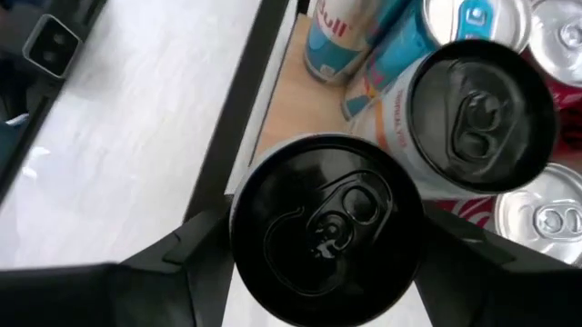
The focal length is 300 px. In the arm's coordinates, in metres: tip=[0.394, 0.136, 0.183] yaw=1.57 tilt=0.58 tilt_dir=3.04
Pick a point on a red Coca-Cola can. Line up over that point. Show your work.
Red Coca-Cola can: pixel (552, 54)
Going straight down, the gripper lands at: (319, 213)
Error right in the picture ≈ 0.121 m
Error up in the picture ≈ 0.080 m
Picture right, in the arm's axes = (cos(yaw), sin(yaw)) = (cos(1.57), sin(1.57)) = (0.001, 1.000)
Picture up, in the arm's axes = (-sin(yaw), cos(yaw)) = (-1.000, 0.001)
Move = error right * picture right + error up * picture up = 0.121 * (0.001, 1.000) + 0.080 * (-1.000, 0.001) = (-0.080, 0.121) m
Goal = tip + move = (0.394, 0.136) + (-0.080, 0.121) = (0.314, 0.257) m
Length of the move = sqrt((-0.080)^2 + 0.121^2) = 0.145 m
Lined up before moving (within 0.02 m)? 0.145 >= 0.02, so no
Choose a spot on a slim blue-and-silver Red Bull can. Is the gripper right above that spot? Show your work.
Slim blue-and-silver Red Bull can: pixel (352, 22)
Going straight down, the gripper lands at: (319, 213)
Error right in the picture ≈ 0.028 m
Error up in the picture ≈ 0.114 m
Picture right, in the arm's axes = (cos(yaw), sin(yaw)) = (cos(1.57), sin(1.57)) = (0.001, 1.000)
Picture up, in the arm's axes = (-sin(yaw), cos(yaw)) = (-1.000, 0.001)
Move = error right * picture right + error up * picture up = 0.028 * (0.001, 1.000) + 0.114 * (-1.000, 0.001) = (-0.114, 0.028) m
Goal = tip + move = (0.394, 0.136) + (-0.114, 0.028) = (0.280, 0.164) m
Length of the move = sqrt((-0.114)^2 + 0.028^2) = 0.117 m
Lined up (within 0.02 m)? 0.117 >= 0.02, so no
